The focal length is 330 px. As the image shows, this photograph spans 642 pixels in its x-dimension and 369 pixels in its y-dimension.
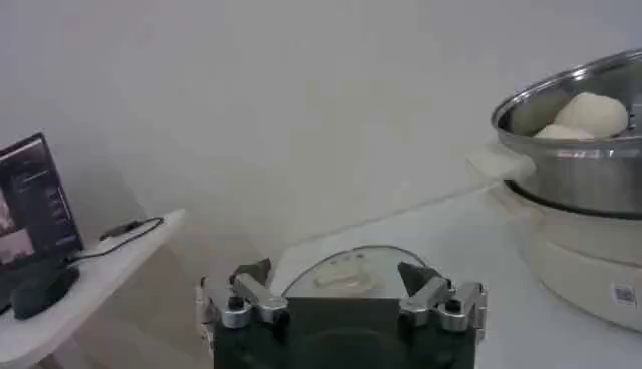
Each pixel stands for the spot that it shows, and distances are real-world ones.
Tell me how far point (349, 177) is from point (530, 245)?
0.399 metres

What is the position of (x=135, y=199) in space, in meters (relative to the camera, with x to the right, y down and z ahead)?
(-0.458, 0.035, 0.824)

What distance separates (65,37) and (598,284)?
98.9 cm

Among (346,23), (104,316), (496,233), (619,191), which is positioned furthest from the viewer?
(104,316)

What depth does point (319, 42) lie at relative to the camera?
0.643 m

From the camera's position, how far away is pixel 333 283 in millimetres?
547

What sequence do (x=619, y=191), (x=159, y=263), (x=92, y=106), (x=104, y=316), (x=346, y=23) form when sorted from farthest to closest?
(x=104, y=316), (x=159, y=263), (x=92, y=106), (x=346, y=23), (x=619, y=191)

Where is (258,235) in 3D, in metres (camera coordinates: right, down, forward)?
(-0.151, 0.125, 0.827)

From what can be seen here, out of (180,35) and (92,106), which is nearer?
(180,35)

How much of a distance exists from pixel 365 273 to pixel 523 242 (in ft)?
0.781

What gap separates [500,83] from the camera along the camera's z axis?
631 mm

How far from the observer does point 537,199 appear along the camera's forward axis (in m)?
0.342

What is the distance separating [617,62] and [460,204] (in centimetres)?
33.6

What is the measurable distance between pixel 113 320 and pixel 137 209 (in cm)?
40.9

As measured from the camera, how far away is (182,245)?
2.828 ft

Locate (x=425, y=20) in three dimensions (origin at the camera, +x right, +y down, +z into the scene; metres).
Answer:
(0.197, -0.302, 0.605)

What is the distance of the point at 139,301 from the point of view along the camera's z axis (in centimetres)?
95.0

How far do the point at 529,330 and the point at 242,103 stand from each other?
2.050ft

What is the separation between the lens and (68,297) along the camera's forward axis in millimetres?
473

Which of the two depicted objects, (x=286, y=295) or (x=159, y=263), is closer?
(x=286, y=295)

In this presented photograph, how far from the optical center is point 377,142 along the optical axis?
2.314 feet

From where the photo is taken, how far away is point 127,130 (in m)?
0.759

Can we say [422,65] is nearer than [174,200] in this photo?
Yes
